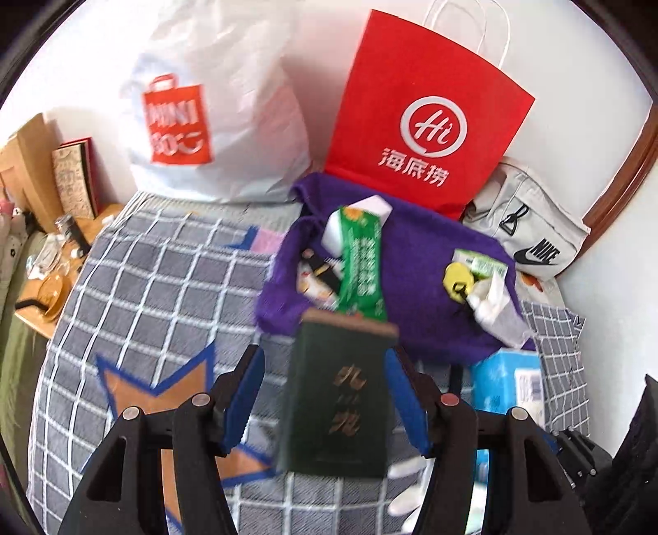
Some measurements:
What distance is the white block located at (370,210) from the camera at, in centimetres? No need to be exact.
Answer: It's 27 centimetres away.
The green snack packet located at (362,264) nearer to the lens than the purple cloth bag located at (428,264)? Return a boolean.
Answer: true
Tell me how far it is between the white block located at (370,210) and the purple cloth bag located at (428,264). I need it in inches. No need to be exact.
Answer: 5 inches
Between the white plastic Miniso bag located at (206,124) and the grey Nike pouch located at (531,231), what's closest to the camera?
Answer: The white plastic Miniso bag is nearer.
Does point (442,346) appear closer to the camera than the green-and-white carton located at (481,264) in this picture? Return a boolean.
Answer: true
